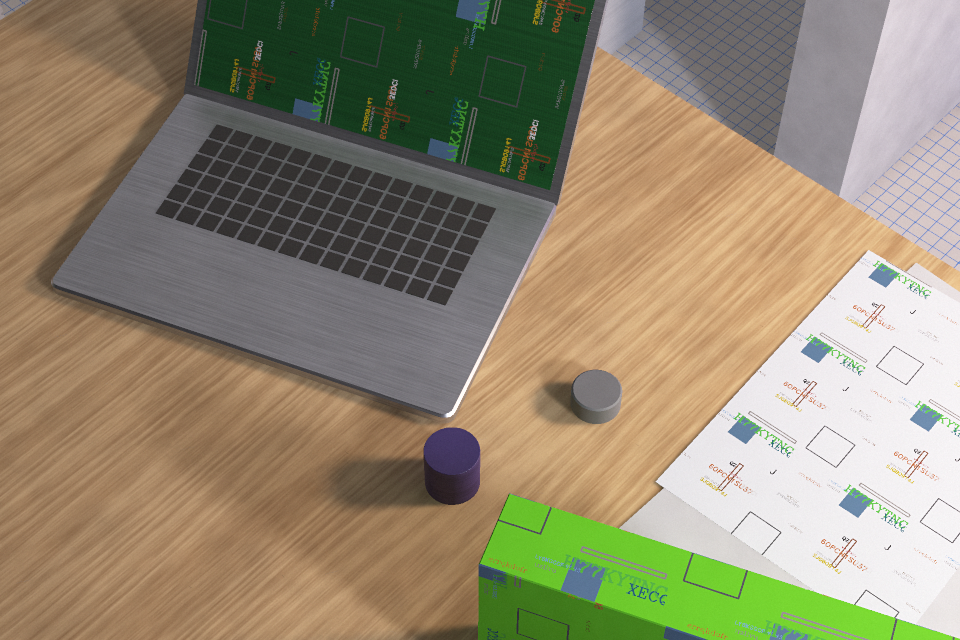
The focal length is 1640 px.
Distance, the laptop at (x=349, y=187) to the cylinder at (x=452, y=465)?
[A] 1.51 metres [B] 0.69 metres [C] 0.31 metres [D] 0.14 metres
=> C
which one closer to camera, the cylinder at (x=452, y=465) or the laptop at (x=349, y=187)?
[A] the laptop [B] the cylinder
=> B
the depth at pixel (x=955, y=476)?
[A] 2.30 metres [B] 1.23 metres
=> B
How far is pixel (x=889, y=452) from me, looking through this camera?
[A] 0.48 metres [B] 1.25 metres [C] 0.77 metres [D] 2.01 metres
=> B
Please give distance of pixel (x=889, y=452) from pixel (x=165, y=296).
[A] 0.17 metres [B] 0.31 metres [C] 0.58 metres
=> C
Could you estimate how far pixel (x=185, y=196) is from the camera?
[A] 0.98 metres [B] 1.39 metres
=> B
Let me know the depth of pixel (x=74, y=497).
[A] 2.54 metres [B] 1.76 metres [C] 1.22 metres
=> C
